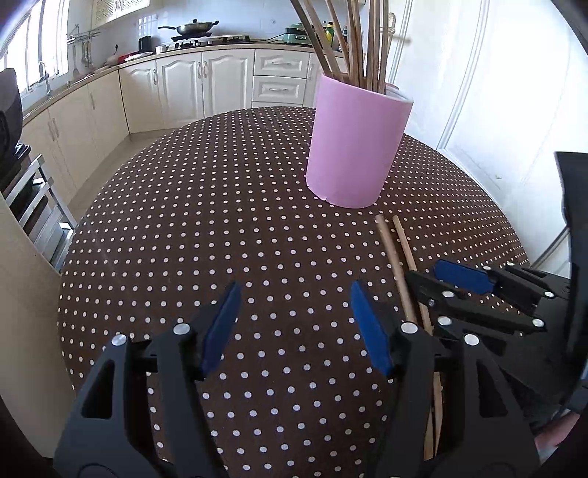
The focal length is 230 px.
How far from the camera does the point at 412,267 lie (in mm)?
147

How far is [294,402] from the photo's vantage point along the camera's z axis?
8.7 cm

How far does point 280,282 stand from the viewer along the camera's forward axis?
13.3cm

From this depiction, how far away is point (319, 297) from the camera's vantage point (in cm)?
12.9

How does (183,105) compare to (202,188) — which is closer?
(202,188)

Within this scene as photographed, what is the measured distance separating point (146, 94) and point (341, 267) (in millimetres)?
1819

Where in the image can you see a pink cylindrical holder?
[354,143]

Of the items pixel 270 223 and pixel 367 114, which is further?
pixel 270 223

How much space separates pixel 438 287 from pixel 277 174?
161 millimetres

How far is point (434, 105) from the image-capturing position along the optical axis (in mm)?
413

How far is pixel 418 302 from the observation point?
0.13m

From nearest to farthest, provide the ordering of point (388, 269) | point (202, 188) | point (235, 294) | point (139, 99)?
1. point (235, 294)
2. point (388, 269)
3. point (202, 188)
4. point (139, 99)

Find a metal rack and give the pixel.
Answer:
(33, 205)

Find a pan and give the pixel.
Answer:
[191, 27]

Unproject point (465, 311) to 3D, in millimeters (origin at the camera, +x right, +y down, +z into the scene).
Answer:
(82, 41, 83)

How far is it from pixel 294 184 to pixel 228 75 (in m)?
1.47

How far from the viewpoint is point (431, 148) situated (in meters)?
0.32

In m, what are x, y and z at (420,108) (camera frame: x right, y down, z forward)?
(0.319, -0.306, 0.466)

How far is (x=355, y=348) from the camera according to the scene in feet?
0.36

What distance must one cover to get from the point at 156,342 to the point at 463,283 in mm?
179
